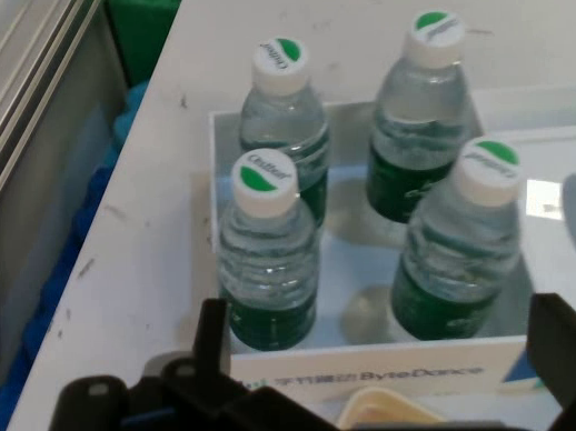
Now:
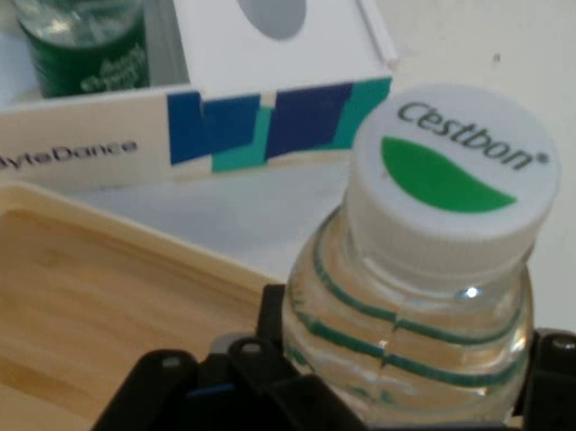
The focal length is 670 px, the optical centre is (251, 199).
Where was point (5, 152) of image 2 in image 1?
[376, 371]
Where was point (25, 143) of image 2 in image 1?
[395, 367]
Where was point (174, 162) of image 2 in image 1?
[505, 381]
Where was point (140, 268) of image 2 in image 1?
out of view
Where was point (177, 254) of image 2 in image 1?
out of view
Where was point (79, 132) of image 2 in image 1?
[441, 361]
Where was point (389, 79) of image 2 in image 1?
out of view
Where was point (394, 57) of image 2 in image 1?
out of view
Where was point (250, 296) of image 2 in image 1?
out of view
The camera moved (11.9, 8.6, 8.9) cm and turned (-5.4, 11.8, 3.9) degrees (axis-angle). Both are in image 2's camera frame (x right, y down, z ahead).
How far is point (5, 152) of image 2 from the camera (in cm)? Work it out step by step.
Match in image 1: (376, 371)
Lens distortion: small
Corrected for the turn = (376, 371) rotated by (5.4, -11.8, -3.9) degrees = (244, 299)
Disparity in x = 244 − 5 = 239 px
Pixels from centre = 244 − 251 = -7 px
Depth = (focal length × move right − pixels from centre × move ahead) ÷ disparity = (670 × 11.9 − (-7) × 8.9) ÷ 239 = (7973 − (-62.3)) ÷ 239 = 8035.3 ÷ 239 = 33.6 cm
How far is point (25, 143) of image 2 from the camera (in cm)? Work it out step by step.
Match in image 1: (395, 367)
Lens distortion: small
Corrected for the turn = (395, 367) rotated by (5.4, -11.8, -3.9) degrees = (262, 293)
Disparity in x = 262 − 25 = 237 px
Pixels from centre = 262 − 251 = 11 px
Depth = (focal length × move right − pixels from centre × move ahead) ÷ disparity = (670 × 11.9 − 11 × 8.9) ÷ 237 = (7973 − 97.9) ÷ 237 = 7875.1 ÷ 237 = 33.2 cm
